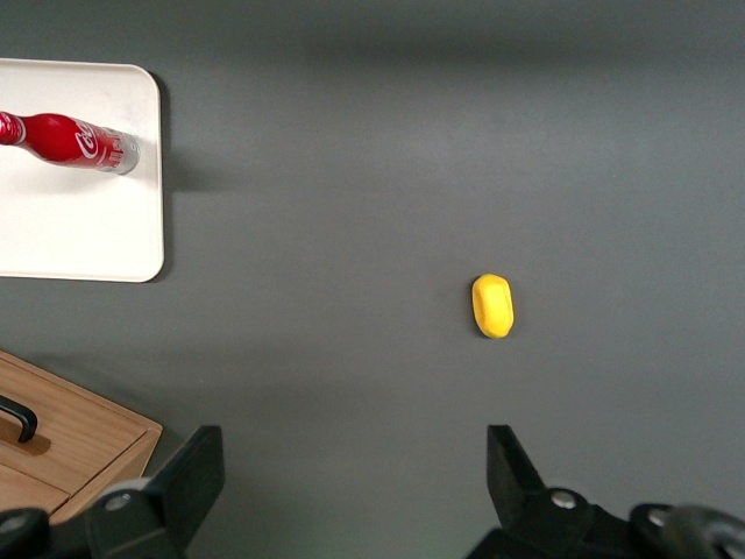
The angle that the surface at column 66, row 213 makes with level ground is 1°.
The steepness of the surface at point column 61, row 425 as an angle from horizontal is 89°.
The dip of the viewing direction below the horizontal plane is 81°.
